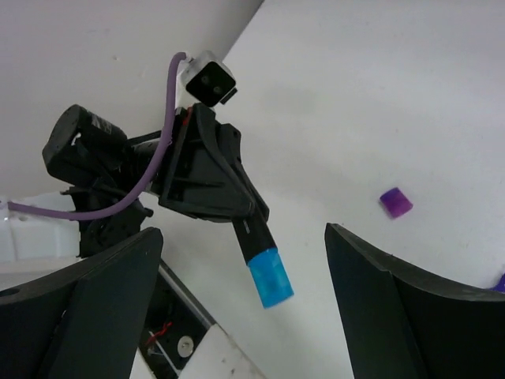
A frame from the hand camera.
| the blue cap located at (272, 283) forward offset from the jaw tips along the tool axis (meters) | 0.008 |
| remaining stroke from fingertips to the purple cap located at (395, 201) (meters) | 0.147 |
| required lateral move for the purple cap located at (395, 201) | right |
| the blue cap located at (272, 283) sideways correction (meters; use signs: + is left) | -0.018 |
